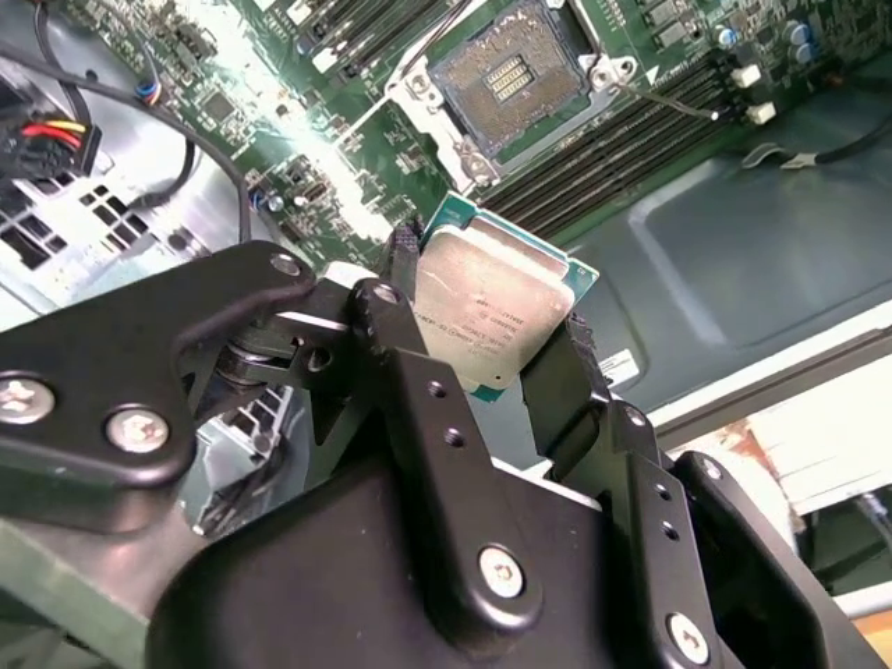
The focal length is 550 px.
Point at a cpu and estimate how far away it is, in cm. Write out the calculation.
Position in the image: (489, 300)
Opposite edges: (416, 265), (546, 339)
Size in pixels = √((546 − 416)² + (339 − 265)²) = 150 px
Physical size ≈ 4.1 cm
Distance = focal length × physical size ÷ size in pixels = 550 × 4.1 ÷ 150 = 15.0 cm
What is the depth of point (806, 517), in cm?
47.3
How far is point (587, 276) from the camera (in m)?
0.149
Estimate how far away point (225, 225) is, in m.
0.318
